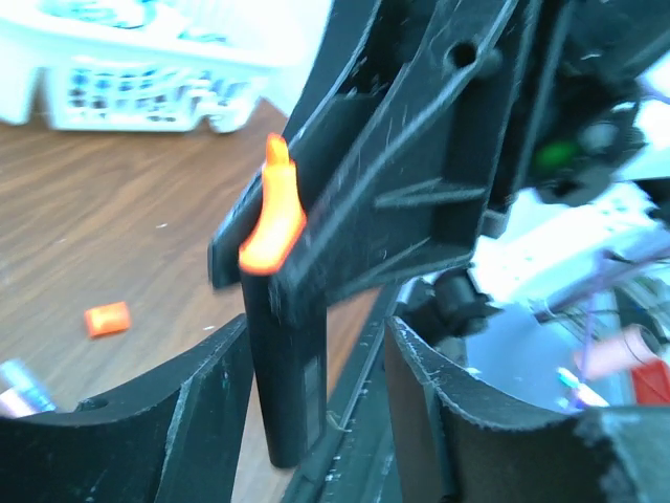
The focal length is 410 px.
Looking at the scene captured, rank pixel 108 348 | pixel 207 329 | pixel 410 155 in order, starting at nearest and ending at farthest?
pixel 410 155 → pixel 108 348 → pixel 207 329

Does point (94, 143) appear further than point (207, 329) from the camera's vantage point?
Yes

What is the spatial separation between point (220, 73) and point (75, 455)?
1.795ft

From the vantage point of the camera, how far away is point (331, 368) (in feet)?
1.685

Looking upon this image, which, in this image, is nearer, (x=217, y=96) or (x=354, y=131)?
(x=354, y=131)

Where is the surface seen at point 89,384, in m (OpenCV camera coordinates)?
(-0.227, 0.116, 0.363)

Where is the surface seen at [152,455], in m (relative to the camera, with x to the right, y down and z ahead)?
(-0.029, 0.030, 0.061)

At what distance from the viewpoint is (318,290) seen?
0.309 ft

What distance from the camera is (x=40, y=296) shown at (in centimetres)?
37.9

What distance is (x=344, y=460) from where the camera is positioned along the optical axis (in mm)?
455

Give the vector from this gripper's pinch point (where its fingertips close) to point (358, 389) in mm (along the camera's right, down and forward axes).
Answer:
(30, 147, 373)

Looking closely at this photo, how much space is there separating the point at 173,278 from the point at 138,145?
0.202 metres

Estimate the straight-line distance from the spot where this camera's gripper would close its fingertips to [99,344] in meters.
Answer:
0.330

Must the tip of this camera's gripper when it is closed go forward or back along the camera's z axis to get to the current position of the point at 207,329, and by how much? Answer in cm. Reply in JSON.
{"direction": "forward", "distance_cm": 30.4}

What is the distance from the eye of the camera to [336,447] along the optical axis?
1.510 feet

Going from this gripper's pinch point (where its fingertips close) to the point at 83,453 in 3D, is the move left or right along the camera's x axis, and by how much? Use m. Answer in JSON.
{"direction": "left", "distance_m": 0.021}

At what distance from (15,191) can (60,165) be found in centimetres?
5.8

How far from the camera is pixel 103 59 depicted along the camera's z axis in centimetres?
41.5

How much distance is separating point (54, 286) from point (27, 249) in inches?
1.84

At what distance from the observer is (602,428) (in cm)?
3.2

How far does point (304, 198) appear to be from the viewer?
113 millimetres

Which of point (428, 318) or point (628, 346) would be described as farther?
point (628, 346)

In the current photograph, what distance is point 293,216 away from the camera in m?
0.095

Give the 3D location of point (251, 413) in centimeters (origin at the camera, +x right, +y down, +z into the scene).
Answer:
(-9.5, 16.7, 42.9)

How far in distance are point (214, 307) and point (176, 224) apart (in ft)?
0.385

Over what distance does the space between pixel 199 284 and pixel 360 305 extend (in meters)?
0.234

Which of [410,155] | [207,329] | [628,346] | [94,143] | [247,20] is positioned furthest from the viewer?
[628,346]
